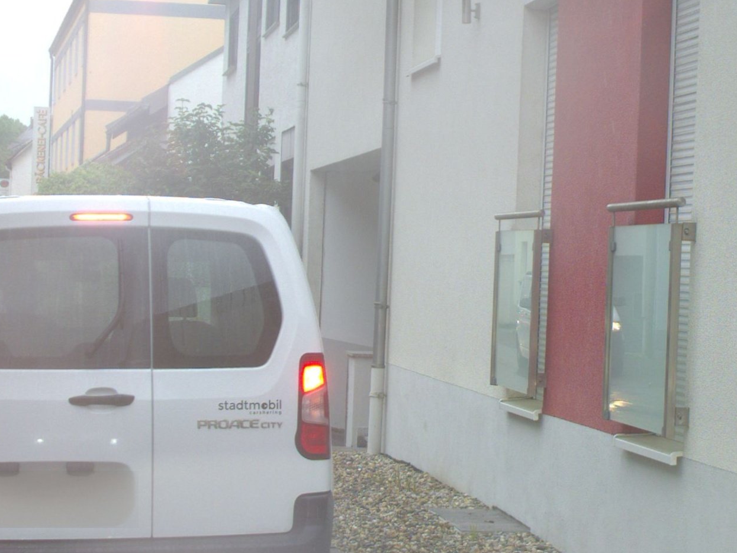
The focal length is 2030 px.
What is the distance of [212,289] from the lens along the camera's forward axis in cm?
775

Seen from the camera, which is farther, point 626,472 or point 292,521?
point 626,472

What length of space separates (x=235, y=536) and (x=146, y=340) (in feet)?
2.67

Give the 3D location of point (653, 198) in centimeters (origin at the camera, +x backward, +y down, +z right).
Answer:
(-979, -37, 138)

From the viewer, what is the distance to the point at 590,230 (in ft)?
36.0

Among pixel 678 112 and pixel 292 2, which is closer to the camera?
pixel 678 112

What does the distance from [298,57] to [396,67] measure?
8094 millimetres

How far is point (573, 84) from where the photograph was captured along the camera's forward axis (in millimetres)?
11302

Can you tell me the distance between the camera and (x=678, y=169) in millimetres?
9792

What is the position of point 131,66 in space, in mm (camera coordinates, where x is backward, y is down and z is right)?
(-56734, -5825, -6617)

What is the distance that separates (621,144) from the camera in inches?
410

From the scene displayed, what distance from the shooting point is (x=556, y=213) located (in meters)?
12.4

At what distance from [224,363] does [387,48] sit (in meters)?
10.9

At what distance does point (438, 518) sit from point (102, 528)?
5074 millimetres

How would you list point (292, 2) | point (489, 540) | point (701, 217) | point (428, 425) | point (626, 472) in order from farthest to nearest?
point (292, 2)
point (428, 425)
point (489, 540)
point (626, 472)
point (701, 217)

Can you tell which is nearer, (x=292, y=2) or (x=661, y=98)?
(x=661, y=98)

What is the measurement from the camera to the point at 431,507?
12935 millimetres

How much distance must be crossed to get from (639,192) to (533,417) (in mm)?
2261

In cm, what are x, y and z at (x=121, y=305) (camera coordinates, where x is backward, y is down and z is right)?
(-766, 11, -93)

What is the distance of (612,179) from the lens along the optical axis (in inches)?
413

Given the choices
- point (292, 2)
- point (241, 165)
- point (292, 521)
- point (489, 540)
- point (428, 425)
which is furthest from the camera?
point (292, 2)

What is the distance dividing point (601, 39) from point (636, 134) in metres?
0.97

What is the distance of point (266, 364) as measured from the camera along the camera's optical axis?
7731 millimetres
